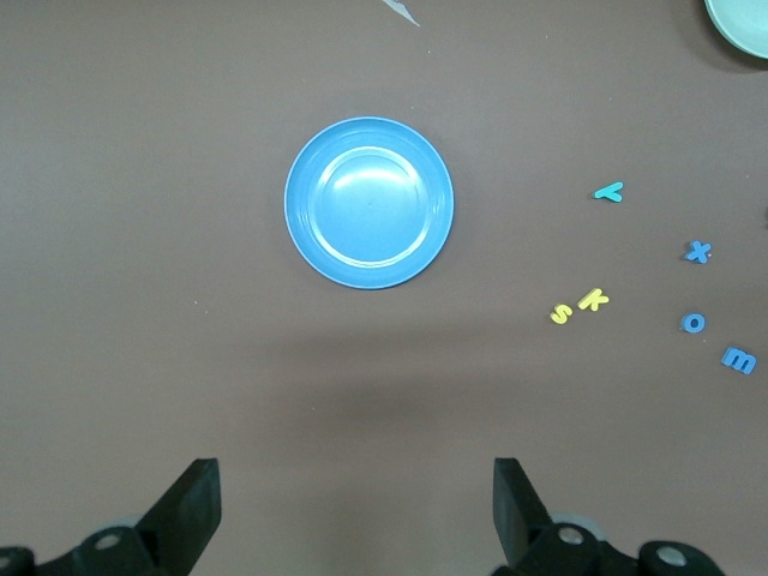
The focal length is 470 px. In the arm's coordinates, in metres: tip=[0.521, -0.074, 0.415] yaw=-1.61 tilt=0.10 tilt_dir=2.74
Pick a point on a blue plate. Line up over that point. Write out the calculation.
Blue plate: at (370, 202)
Where the gripper would land: (390, 285)
Offset right in the image ≈ -0.023 m
Offset up in the image ≈ 0.099 m
Image right, in the arm's axes = (cos(yaw), sin(yaw)) = (cos(-1.61), sin(-1.61)) = (-0.039, -0.999)
Image up, in the arm's axes = (-sin(yaw), cos(yaw)) = (0.999, -0.039)
Move = offset right × image right + offset up × image up = -0.023 × (-0.039, -0.999) + 0.099 × (0.999, -0.039) = (0.100, 0.019) m
New position = tip + move = (0.521, -0.074) + (0.100, 0.019) = (0.621, -0.055) m
Distance to move = √(0.100² + 0.019²) = 0.102 m
Already lined up (within 0.02 m)? 0.102 ≥ 0.02, so no
